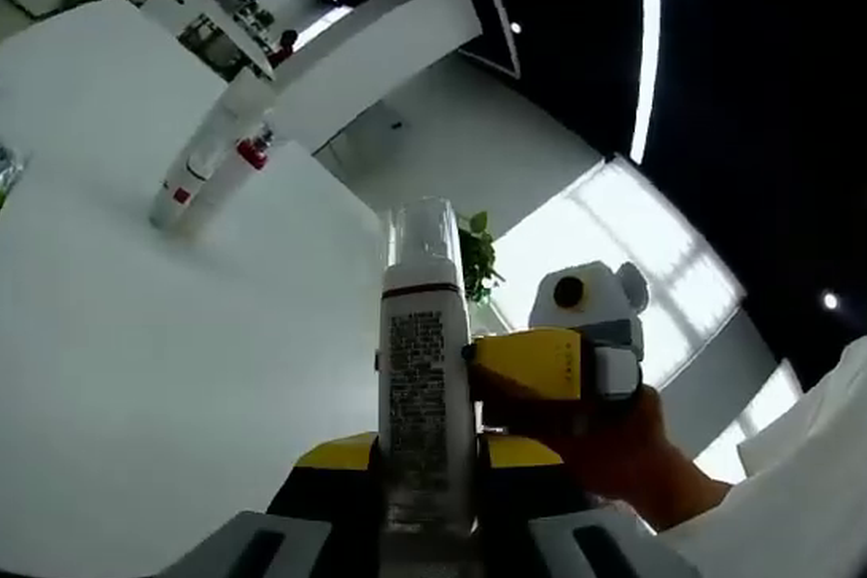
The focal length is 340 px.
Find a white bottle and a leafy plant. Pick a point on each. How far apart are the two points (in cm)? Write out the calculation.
White bottle: at (425, 379), depth ≈ 9.8 cm
Leafy plant: at (474, 253), depth ≈ 116.0 cm
Difference in the image plane ≈ 21.8 cm
Depth difference = 116.0 - 9.8 = 106.2 cm
Straight-line distance = √(difference in the image plane² + depth difference²) = √(21.8² + 106.2²) = 108.4 cm
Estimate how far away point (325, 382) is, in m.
0.389
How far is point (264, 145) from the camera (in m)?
0.309
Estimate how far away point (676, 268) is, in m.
2.061
